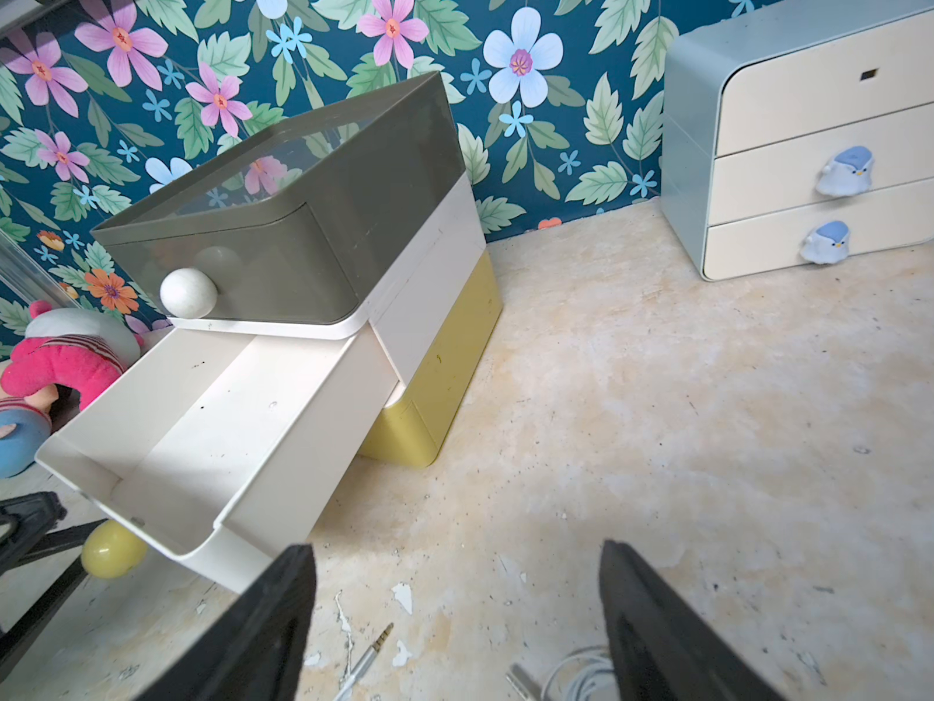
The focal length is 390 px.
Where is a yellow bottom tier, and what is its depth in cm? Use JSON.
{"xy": [443, 376], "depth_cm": 31.8}
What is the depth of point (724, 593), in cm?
20.4
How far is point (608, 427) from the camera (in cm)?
29.2
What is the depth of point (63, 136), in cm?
53.4
